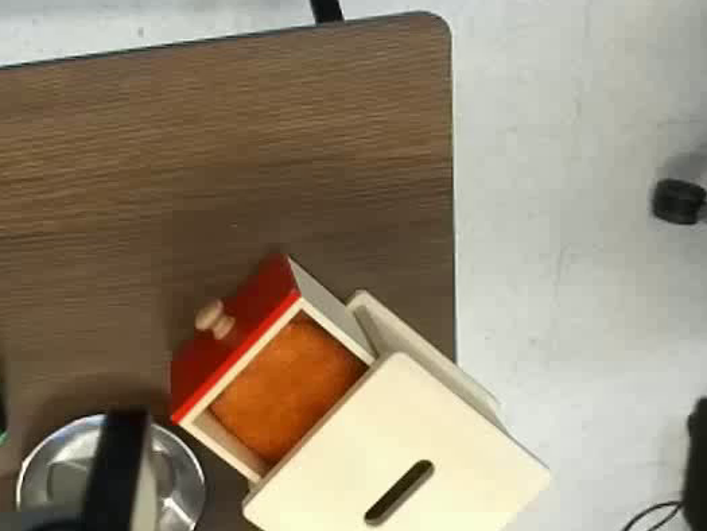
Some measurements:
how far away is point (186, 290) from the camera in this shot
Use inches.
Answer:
26.6
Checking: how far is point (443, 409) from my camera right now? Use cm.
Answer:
60.6
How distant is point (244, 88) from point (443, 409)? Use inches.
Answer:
9.3
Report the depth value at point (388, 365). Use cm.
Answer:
59.2
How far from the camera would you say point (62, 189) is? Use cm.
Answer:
63.3
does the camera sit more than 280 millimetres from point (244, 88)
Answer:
Yes.
